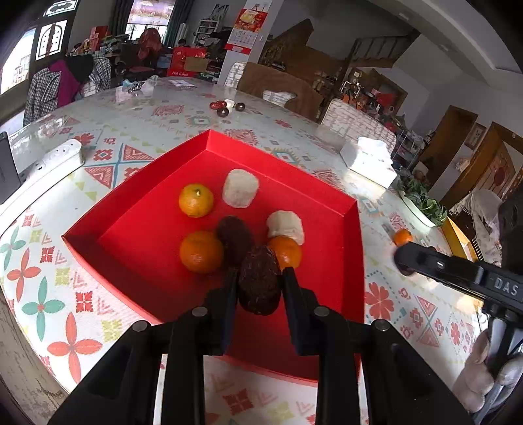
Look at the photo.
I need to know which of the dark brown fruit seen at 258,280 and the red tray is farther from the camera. the red tray
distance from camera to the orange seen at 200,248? 139 mm
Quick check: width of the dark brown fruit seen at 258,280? 23 mm
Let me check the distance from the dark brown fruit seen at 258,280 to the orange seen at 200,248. 55 mm
